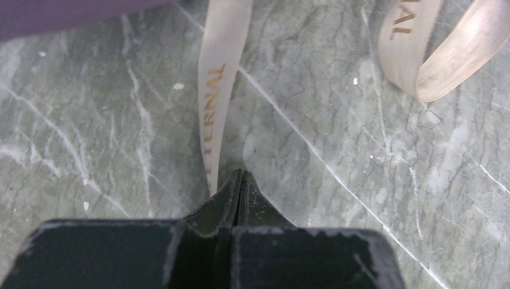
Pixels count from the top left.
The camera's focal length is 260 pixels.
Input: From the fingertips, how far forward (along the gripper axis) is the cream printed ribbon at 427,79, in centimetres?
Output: 5 cm
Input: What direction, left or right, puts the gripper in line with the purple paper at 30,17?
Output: Left
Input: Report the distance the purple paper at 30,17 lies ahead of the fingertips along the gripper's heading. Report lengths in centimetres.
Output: 6 cm
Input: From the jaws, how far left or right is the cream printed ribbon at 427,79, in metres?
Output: Right 0.11 m
